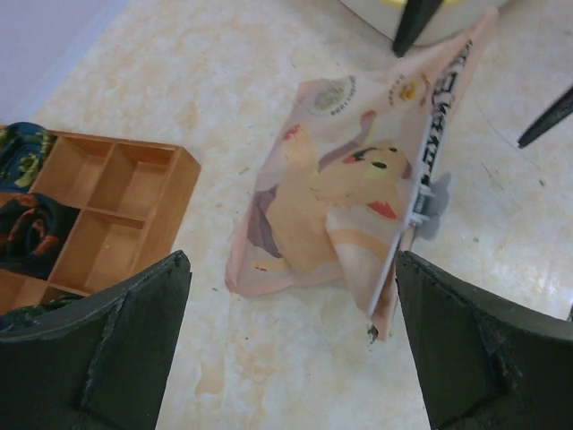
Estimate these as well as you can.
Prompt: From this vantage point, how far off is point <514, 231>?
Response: Around 31.6cm.

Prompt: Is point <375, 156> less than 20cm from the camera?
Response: No.

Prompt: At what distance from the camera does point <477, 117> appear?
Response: Around 36.5cm.

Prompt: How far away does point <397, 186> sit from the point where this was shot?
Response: Around 27.2cm.

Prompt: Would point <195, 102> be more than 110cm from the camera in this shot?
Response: No.

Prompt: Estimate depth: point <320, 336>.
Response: Around 32.0cm.

